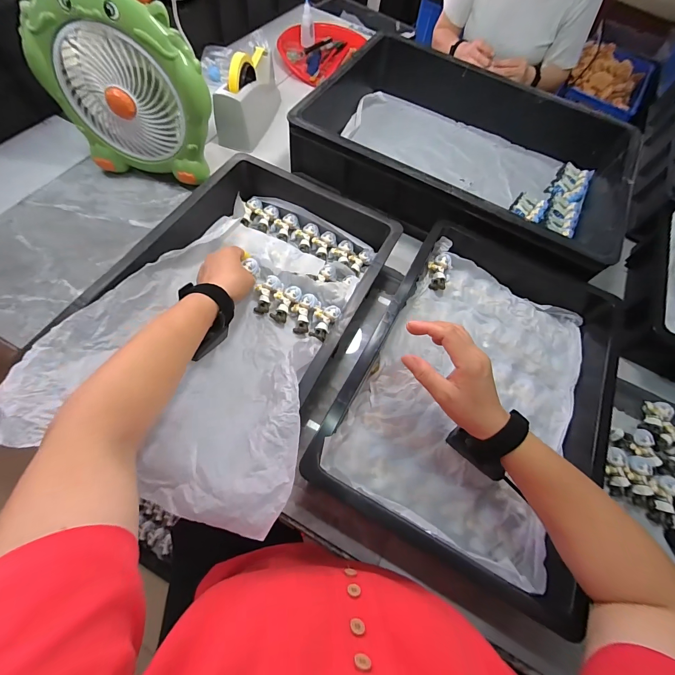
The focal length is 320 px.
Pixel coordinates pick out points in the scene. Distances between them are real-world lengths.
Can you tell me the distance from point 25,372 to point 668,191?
3.216 feet

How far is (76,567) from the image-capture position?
0.186 metres

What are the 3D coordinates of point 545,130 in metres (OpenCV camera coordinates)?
(0.442, -0.439, 0.676)

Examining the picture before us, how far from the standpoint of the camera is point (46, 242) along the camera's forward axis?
54.3 centimetres

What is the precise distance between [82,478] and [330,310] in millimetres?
345

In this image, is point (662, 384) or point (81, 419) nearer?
point (81, 419)

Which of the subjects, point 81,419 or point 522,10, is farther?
point 522,10

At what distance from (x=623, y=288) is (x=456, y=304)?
0.322 m

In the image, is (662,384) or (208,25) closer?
(662,384)

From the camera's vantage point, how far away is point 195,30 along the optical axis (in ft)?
2.407

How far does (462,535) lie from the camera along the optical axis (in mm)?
369

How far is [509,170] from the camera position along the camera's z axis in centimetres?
70.5

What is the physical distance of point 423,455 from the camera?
405 millimetres

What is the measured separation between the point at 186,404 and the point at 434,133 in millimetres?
778

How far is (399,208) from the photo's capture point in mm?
582

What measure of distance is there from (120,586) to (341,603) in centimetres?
16.0

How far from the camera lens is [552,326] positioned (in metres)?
0.500

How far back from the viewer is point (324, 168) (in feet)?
2.015

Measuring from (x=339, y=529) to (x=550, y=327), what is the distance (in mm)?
429

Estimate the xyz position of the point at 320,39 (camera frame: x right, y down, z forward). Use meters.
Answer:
(-0.045, -0.792, 0.847)

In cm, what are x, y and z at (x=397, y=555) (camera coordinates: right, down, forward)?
(7.2, 26.1, 38.1)

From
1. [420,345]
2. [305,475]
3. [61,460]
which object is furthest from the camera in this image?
[420,345]

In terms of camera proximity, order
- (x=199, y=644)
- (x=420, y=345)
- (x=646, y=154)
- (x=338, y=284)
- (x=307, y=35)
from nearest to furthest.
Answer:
1. (x=199, y=644)
2. (x=420, y=345)
3. (x=338, y=284)
4. (x=646, y=154)
5. (x=307, y=35)
